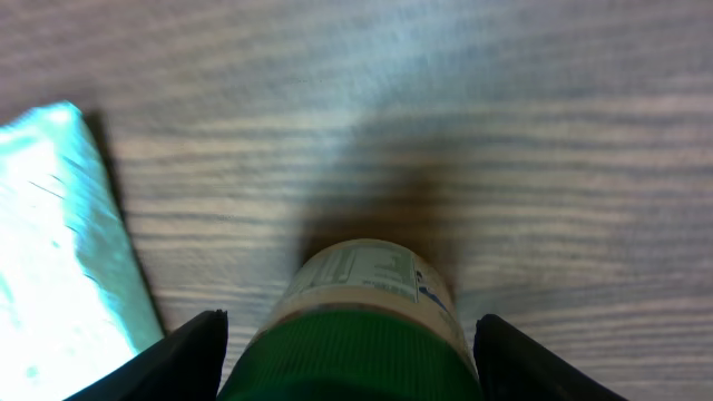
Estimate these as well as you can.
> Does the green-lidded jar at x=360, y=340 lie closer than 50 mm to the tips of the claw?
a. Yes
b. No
a
